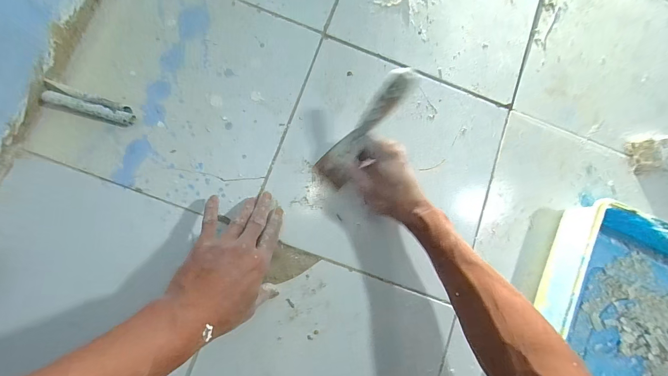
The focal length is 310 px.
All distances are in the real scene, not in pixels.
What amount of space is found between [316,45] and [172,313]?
0.381m

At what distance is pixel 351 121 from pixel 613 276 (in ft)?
1.424

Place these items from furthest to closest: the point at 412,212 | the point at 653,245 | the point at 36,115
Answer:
the point at 653,245
the point at 36,115
the point at 412,212

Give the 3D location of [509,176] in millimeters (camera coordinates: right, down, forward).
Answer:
(258, -17, 452)

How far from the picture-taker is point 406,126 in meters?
0.446

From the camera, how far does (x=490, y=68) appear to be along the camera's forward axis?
1.542 feet

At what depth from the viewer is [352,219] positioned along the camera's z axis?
1.372ft

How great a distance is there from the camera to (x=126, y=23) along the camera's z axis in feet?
1.370

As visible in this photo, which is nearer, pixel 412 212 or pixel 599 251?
pixel 412 212

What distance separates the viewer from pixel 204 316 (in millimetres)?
262

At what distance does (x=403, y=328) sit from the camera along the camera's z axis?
41.8cm

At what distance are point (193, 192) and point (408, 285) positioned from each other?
311 mm

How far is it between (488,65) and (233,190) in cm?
42.1

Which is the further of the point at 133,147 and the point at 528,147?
the point at 528,147

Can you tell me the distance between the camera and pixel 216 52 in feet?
1.404

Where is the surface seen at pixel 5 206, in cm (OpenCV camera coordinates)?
(-39.5, 2.3, 36.9)

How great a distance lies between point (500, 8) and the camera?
484 mm

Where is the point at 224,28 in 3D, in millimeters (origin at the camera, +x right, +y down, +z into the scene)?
(-153, -225, 432)

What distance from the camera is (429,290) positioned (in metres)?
0.413

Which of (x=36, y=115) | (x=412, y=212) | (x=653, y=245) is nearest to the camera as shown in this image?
(x=412, y=212)

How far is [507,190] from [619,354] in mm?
267

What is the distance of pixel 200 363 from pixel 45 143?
13.20 inches
